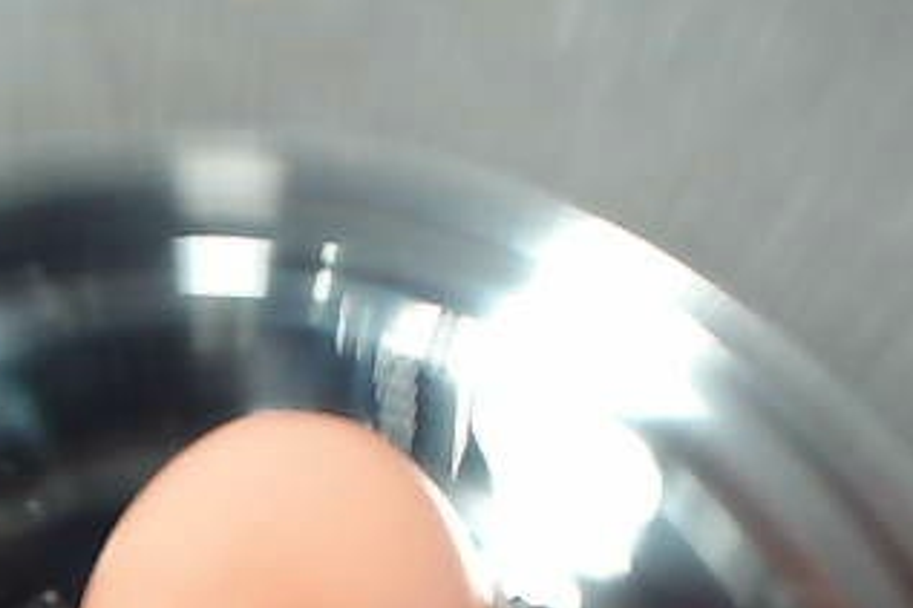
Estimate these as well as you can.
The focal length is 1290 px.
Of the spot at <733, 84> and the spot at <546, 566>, the spot at <546, 566> is higher.
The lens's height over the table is 30.5 centimeters.
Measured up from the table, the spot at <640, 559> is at 9.8 centimeters.
